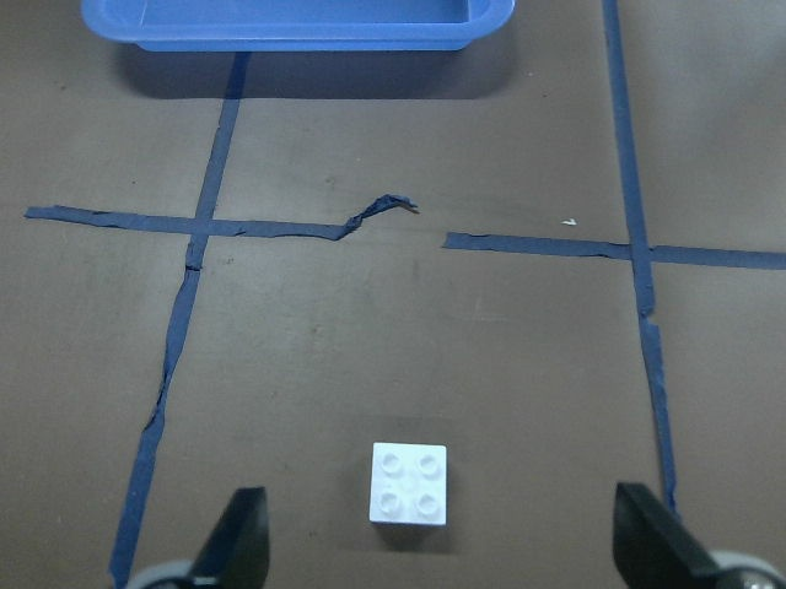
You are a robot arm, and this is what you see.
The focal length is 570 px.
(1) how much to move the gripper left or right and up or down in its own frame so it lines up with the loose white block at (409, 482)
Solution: left 0.3 inches, down 1.1 inches
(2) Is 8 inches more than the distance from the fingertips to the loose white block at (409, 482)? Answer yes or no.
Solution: yes
